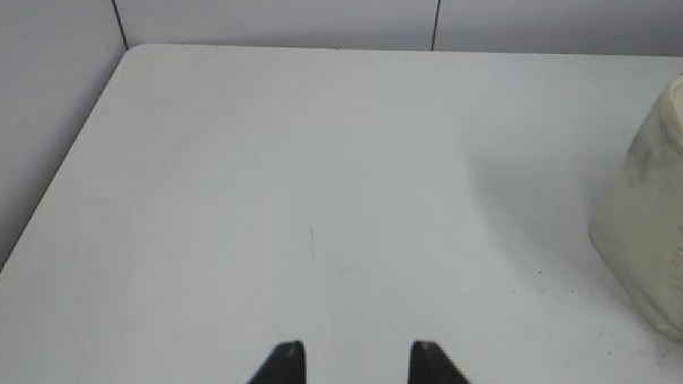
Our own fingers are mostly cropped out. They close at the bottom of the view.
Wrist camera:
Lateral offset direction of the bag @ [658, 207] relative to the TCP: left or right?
Right, that's it.
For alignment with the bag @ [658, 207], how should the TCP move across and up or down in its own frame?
Move 0.209 meters right and 0.048 meters down.
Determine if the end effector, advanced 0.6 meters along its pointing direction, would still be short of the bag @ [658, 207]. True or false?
False.
